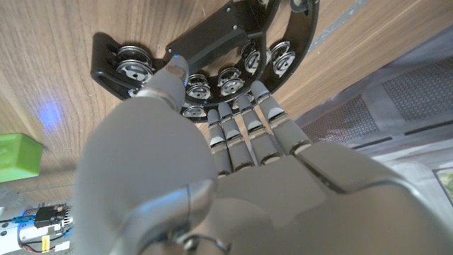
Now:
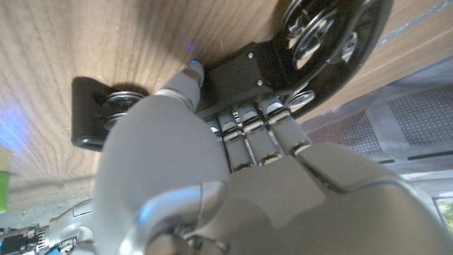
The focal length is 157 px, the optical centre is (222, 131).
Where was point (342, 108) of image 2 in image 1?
[339, 96]
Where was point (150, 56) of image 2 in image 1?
[150, 20]
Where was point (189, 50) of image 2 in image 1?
[179, 16]
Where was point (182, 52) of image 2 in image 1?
[174, 18]
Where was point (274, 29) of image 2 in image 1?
out of view
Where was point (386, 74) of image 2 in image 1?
[372, 53]
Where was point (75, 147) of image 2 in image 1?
[95, 120]
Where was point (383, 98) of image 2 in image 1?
[378, 81]
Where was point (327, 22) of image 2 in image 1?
out of view
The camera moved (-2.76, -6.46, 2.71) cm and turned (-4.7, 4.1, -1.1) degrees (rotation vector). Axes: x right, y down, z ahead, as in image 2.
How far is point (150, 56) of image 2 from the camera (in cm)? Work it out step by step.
Match in image 1: (150, 20)
Lens distortion: small, but non-square pixels can throw off triangulation
Estimated depth ≈ 11.6 cm
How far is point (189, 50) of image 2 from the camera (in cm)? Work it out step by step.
Match in image 1: (179, 16)
Lens distortion: small, but non-square pixels can throw off triangulation
Estimated depth ≈ 12.1 cm
